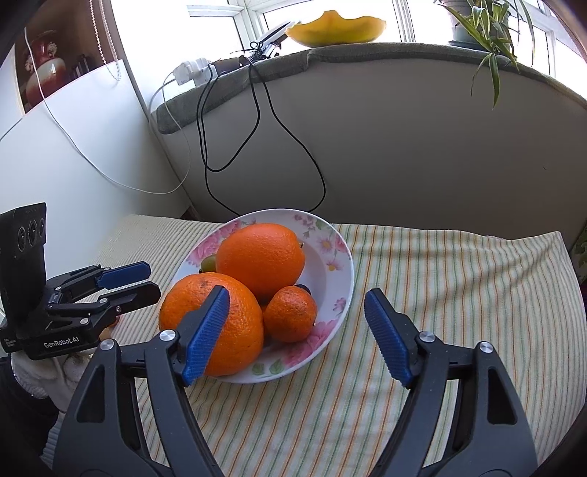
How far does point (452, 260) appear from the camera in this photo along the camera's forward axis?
17.6cm

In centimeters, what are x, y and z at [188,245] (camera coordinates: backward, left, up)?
(-29.8, 15.2, -1.9)

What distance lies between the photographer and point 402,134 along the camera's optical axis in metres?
0.320

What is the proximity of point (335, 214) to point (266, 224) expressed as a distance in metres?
0.331

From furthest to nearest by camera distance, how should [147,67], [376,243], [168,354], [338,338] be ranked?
[147,67]
[376,243]
[338,338]
[168,354]

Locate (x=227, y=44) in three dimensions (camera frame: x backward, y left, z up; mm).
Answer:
(-710, 300, 828)

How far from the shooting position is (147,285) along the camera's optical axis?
0.476ft

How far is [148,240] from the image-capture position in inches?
13.49

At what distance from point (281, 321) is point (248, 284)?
4.3 centimetres

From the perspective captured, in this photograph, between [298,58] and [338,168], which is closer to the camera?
[298,58]

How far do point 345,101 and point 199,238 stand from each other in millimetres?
309

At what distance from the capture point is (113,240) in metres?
0.386

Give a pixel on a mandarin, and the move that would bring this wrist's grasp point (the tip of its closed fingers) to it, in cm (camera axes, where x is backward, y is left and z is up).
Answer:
[290,314], offset (-0.6, 0.4, -1.5)

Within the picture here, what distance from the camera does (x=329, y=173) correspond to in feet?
1.407

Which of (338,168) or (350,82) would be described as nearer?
(350,82)

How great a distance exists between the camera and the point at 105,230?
15.76 inches

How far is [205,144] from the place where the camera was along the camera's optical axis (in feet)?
1.512

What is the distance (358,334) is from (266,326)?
0.246ft
